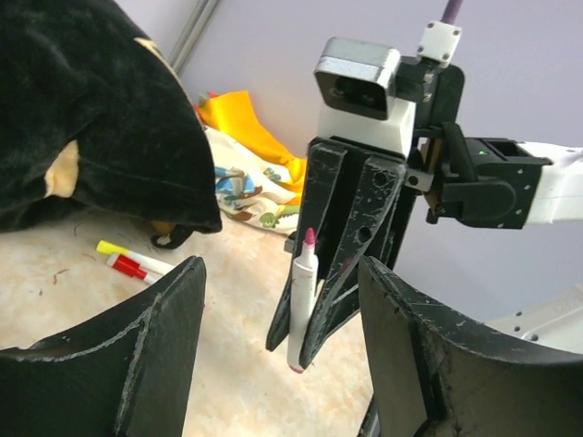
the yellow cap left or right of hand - Left.
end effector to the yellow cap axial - 15.5 cm.
